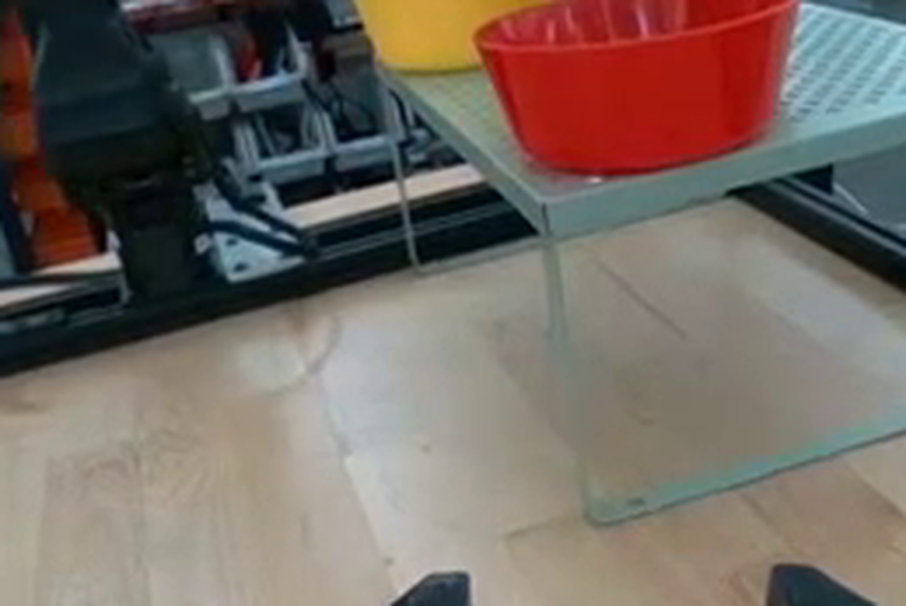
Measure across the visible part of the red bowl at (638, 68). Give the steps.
Actual size ~ 10.1 cm
Opposite edges: (497, 94), (785, 62)
Size in pixels = sqrt((785 - 497)**2 + (94 - 62)**2) = 290 px
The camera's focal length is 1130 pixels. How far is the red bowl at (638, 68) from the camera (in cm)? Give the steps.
Depth = focal length * actual size / size in pixels = 1130 * 10.1 / 290 = 39.4 cm
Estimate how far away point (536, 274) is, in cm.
68.7
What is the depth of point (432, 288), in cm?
69.7
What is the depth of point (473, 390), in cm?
57.3
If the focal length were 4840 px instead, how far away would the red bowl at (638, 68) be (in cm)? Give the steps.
Depth = focal length * actual size / size in pixels = 4840 * 10.1 / 290 = 168.6 cm
